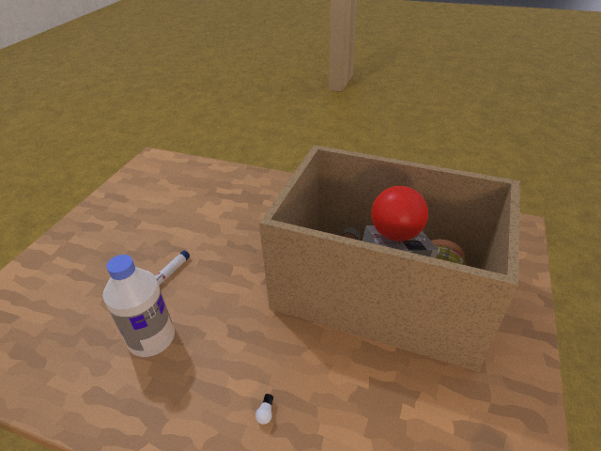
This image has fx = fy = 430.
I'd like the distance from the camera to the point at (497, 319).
49.1 centimeters

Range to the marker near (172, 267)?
70.1 centimeters

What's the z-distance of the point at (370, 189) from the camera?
67.7 centimeters

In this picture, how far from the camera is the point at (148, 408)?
53.6 centimeters

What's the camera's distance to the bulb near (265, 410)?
51.1 centimeters

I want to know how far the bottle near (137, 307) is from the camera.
52.9 centimeters

